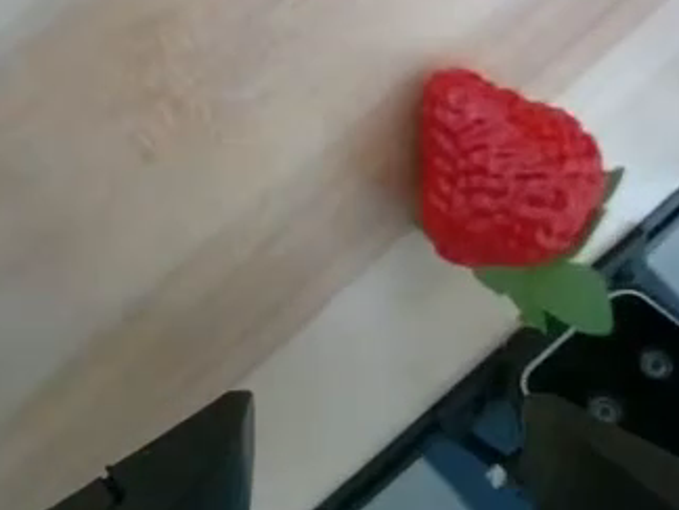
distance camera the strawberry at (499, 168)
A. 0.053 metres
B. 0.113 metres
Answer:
B
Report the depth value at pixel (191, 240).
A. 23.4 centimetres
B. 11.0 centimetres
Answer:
B
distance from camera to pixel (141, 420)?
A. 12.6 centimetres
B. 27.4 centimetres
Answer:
A
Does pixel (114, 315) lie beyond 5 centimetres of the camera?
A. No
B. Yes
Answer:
B
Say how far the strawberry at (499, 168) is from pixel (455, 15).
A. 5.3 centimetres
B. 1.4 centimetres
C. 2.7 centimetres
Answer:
C
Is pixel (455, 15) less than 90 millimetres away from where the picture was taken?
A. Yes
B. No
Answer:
B
